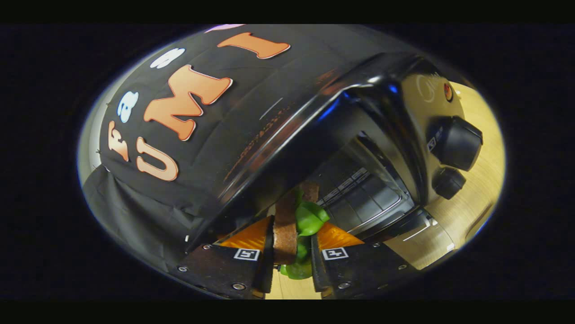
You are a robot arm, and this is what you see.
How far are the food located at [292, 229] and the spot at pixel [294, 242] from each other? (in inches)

0.5 in

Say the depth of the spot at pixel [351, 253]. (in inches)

2.5 in

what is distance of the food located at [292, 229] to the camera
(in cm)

10.1 cm

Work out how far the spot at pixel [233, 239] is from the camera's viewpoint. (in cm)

9.2 cm

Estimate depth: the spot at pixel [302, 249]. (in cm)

9.6 cm

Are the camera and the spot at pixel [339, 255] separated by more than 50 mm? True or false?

True

